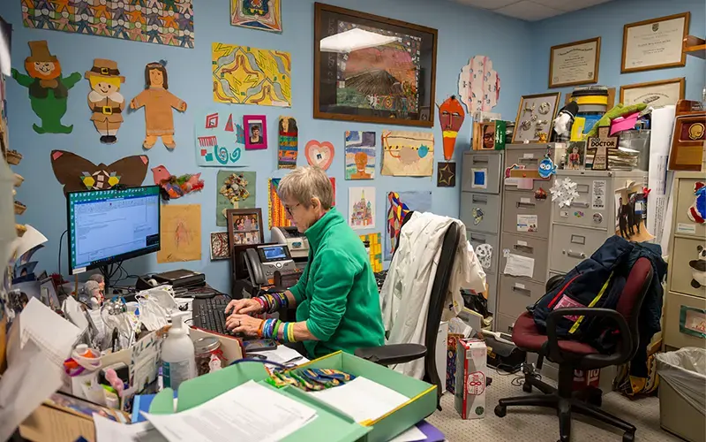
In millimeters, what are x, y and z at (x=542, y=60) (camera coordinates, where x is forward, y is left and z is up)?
(4074, -1623, 1373)

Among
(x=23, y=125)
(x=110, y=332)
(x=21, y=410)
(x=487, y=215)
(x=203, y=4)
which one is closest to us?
(x=21, y=410)

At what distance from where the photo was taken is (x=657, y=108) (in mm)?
3137

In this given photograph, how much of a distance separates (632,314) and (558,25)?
269 cm

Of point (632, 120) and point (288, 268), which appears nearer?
point (288, 268)

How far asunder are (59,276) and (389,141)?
216 centimetres

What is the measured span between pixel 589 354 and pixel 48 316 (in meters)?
2.23

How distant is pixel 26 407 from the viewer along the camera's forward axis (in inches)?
27.1

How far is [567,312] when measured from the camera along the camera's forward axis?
2254mm

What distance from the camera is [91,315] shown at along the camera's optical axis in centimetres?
142

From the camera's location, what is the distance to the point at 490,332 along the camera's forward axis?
133 inches

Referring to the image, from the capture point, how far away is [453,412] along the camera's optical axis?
269 cm

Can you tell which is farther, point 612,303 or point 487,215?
point 487,215

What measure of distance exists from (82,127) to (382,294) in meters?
1.65

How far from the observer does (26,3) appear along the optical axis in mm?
2102

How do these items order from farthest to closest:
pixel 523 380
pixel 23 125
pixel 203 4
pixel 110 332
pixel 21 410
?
pixel 523 380, pixel 203 4, pixel 23 125, pixel 110 332, pixel 21 410

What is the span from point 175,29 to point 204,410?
2.14 meters

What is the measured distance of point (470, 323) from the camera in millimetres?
3318

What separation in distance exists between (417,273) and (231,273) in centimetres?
129

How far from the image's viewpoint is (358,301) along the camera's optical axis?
168 cm

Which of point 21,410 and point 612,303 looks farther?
point 612,303

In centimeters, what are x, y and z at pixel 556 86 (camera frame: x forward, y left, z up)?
(395, -169, 112)

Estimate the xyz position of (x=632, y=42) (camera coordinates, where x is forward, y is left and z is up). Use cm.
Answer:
(347, -204, 130)
